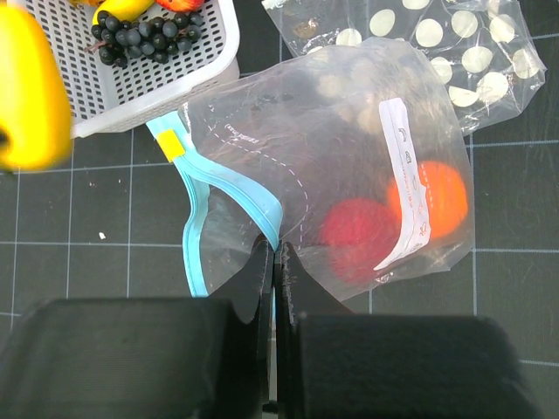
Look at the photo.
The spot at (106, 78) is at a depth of 479mm.
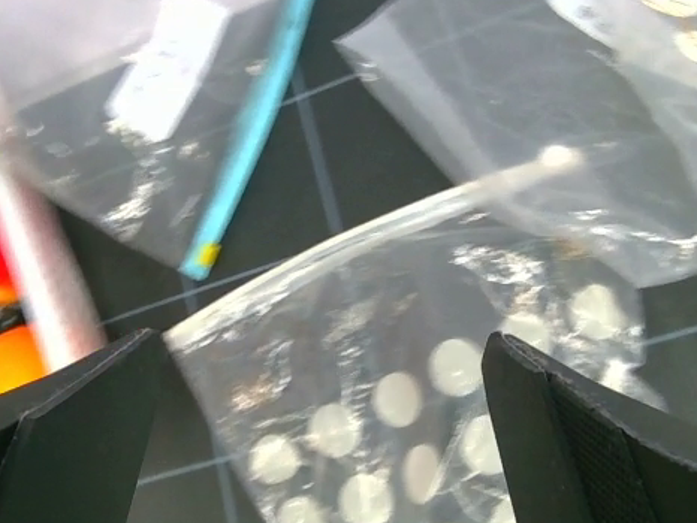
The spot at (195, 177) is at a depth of 353mm.
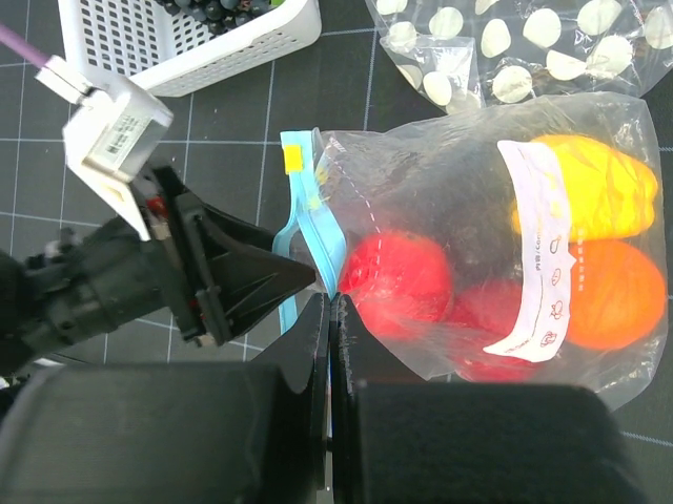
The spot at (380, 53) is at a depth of 383mm.
